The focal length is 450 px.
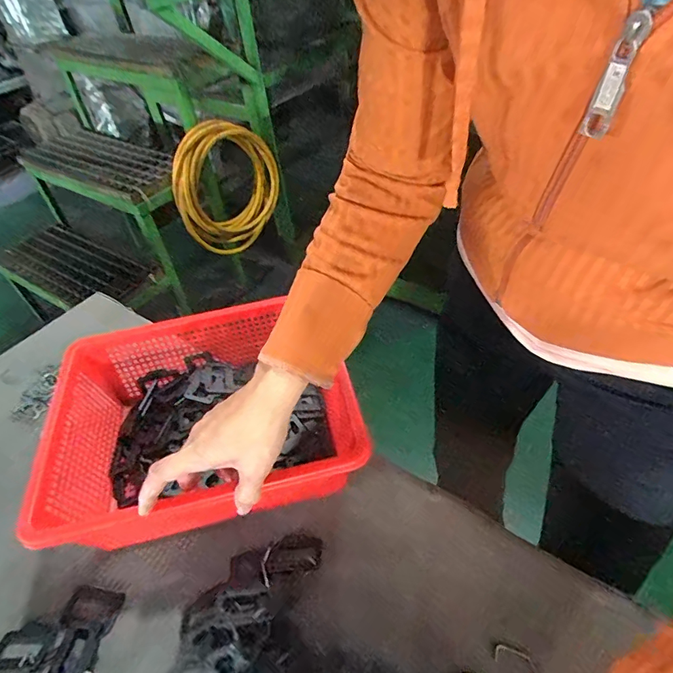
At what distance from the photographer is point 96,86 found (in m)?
2.11

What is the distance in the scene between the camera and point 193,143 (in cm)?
129.9

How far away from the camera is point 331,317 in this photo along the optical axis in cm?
35.1

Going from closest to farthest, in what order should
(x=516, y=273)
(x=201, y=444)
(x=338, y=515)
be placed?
1. (x=201, y=444)
2. (x=516, y=273)
3. (x=338, y=515)

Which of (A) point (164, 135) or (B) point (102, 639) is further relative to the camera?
(A) point (164, 135)

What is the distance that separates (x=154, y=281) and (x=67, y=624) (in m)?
1.13

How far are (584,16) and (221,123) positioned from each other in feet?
4.51

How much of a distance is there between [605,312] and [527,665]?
287mm

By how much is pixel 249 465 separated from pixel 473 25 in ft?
0.98

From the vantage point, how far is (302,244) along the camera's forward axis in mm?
2003

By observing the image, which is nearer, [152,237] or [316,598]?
[316,598]

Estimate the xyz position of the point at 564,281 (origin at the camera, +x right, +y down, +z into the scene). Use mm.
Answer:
(176, -42, 344)

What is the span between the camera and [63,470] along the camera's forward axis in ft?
1.41

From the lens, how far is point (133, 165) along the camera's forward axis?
134.2cm

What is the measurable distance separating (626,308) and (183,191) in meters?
1.24

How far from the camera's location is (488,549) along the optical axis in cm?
42.4

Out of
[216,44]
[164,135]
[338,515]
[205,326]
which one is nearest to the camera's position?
[338,515]

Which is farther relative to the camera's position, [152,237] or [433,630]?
[152,237]

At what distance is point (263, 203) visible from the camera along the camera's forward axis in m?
1.55

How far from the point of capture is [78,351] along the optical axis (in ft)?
1.67

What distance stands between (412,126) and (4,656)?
21.35 inches

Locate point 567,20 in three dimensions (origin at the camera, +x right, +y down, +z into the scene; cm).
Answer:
(9.0, -12.2, 17.3)

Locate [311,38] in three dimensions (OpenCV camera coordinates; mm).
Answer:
(-125, -1520, 2273)
